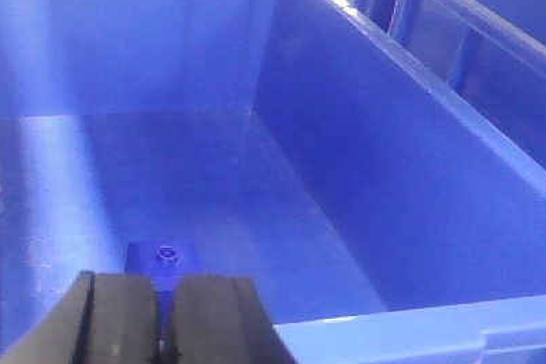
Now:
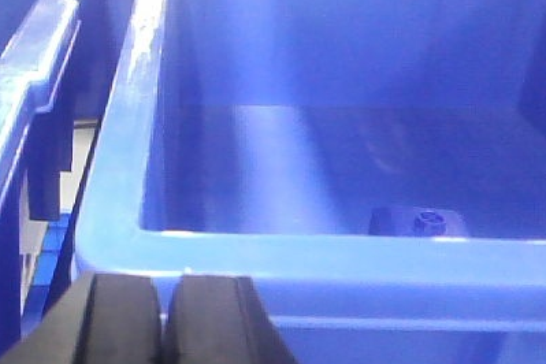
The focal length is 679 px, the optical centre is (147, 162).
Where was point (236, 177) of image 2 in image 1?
[24, 196]
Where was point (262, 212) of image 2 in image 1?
[48, 233]
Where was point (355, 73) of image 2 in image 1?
[123, 85]
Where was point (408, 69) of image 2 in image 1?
[167, 79]
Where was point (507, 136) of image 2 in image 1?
[243, 135]
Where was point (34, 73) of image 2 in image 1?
out of view
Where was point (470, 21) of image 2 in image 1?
[212, 40]
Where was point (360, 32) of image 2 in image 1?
[125, 51]
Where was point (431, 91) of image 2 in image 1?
[186, 96]
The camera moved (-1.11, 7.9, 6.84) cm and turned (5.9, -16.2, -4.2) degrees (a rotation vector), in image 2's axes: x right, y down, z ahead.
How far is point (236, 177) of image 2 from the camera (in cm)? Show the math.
Match in image 1: (24, 196)
Lens distortion: small
Without the rotation = (24, 196) rotated by (-5.9, 16.2, 4.2) degrees = (213, 264)
Shift in y = 264 - 177 = 87 px
Pixels from centre = 264 - 162 = 102 px
Depth = (focal length · move down - pixels from centre · move ahead) / shift = (679 · 7.9 - 102 · 6.84) / 87 = (5364.1 - 697.68) / 87 = 4666.42 / 87 = 53.6 cm
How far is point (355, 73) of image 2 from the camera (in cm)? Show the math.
Match in image 1: (123, 85)
Lens distortion: small
Without the rotation = (123, 85) rotated by (-5.9, 16.2, 4.2) degrees = (321, 160)
Shift in y = 160 - 73 = 87 px
Pixels from centre = 160 - 162 = -2 px
Depth = (focal length · move down - pixels from centre · move ahead) / shift = (679 · 7.9 - (-2) · 6.84) / 87 = (5364.1 - (-13.68)) / 87 = 5377.78 / 87 = 61.8 cm
